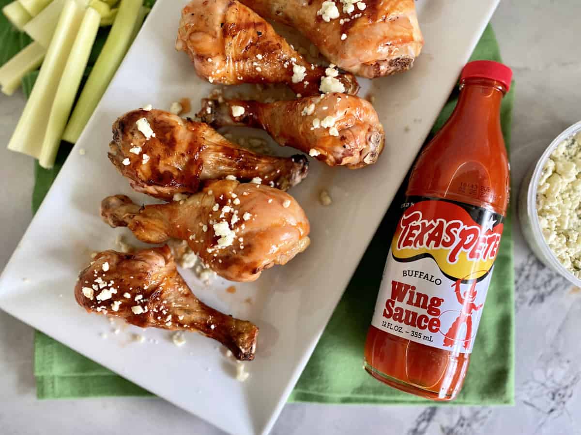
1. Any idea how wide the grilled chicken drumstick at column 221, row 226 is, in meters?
0.055 meters, roughly.
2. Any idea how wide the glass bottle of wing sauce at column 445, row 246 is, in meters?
0.059 meters, roughly.
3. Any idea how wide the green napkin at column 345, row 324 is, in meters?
0.316 meters, roughly.
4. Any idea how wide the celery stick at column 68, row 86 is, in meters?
0.013 meters, roughly.
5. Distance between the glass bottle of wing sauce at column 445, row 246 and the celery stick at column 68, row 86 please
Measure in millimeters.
My estimate is 267 millimeters.
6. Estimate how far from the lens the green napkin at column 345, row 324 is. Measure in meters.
0.423 meters or so.
